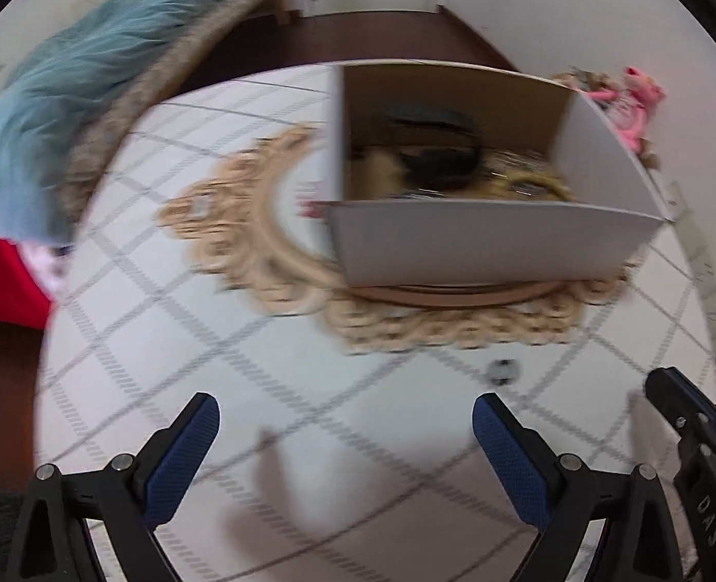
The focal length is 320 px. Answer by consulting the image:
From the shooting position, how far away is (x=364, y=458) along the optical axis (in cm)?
13.5

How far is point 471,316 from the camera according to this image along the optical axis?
0.164 metres

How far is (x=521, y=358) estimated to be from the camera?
152mm

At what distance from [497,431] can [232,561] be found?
0.148m

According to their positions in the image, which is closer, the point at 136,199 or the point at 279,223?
the point at 279,223

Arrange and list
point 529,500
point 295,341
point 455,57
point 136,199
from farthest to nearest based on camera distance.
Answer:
point 455,57, point 136,199, point 295,341, point 529,500

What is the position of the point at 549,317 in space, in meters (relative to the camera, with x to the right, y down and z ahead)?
(0.113, 0.014, 0.161)

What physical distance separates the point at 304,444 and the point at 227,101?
0.330 metres

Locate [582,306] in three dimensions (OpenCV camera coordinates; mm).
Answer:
(142, 8, 162)

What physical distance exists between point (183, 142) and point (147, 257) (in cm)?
13.4

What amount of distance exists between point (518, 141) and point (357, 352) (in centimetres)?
20.2

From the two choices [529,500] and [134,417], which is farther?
[134,417]

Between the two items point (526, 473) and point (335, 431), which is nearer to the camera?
point (526, 473)

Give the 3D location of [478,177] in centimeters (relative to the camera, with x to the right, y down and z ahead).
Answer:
(8.6, -8.0, 20.2)

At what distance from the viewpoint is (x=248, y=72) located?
1171 millimetres

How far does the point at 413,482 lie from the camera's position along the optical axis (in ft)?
0.424

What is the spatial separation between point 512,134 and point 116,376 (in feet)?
1.079

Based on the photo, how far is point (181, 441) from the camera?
0.075m

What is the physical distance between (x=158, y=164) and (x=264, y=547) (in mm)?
313

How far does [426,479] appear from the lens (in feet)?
0.424

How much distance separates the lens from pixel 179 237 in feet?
0.646

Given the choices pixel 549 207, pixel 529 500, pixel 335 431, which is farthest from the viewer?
pixel 335 431

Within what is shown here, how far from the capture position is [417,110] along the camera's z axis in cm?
15.7
